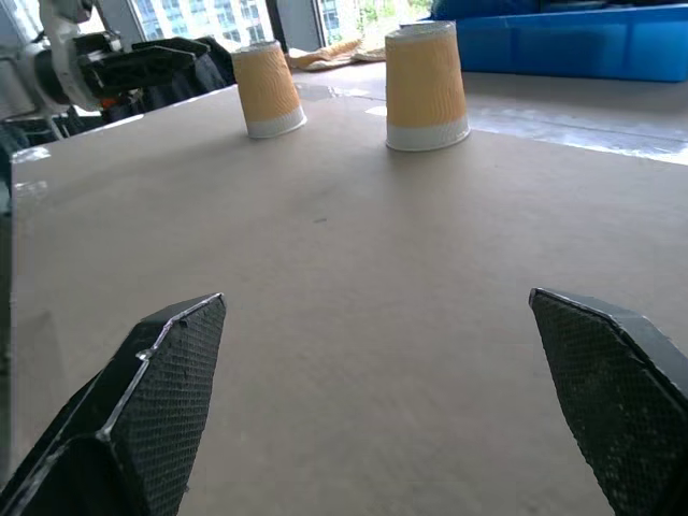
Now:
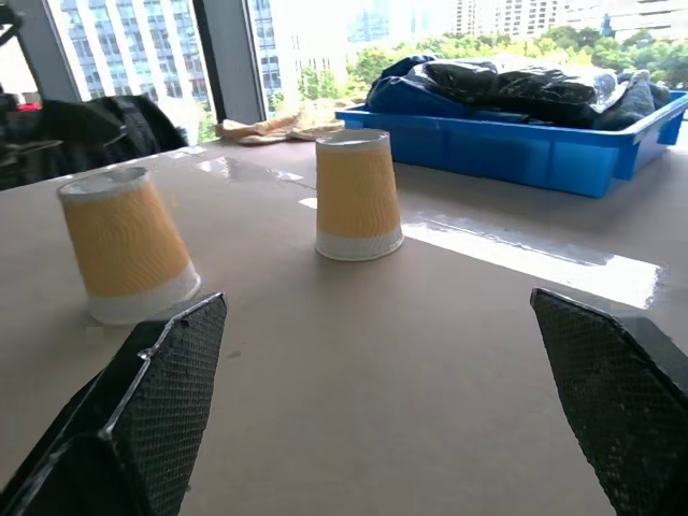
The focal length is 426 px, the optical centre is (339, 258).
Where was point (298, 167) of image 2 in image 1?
[364, 84]
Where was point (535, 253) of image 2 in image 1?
[604, 135]
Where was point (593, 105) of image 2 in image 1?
out of view
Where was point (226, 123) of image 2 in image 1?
[292, 51]
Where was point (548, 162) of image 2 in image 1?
[625, 49]
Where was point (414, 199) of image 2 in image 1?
[480, 100]
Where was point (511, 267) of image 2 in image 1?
[577, 143]
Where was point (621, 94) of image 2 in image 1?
out of view
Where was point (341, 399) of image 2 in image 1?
[415, 241]
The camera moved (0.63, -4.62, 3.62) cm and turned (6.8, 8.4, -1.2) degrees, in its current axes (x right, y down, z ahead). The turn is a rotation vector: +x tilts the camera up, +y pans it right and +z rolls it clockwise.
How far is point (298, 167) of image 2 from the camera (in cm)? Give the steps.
Same point in image 1: (364, 84)
Lens distortion: small
Corrected for the turn = (364, 84) rotated by (-6.8, -8.4, 1.2) degrees = (305, 140)
Parallax in y = 140 - 167 = -27 px
Pixels from centre = 140 - 258 = -118 px
Depth = (focal length * move down - pixels from centre * move ahead) / parallax = (426 * (-4.62) - (-118) * 3.62) / (-27) = (-1968.12 - (-427.16)) / (-27) = -1540.96 / (-27) = 57.1 cm
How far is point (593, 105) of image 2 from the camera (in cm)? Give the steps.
Same point in image 1: out of view, so can't triangulate
Depth by eye ~ 39.8 cm
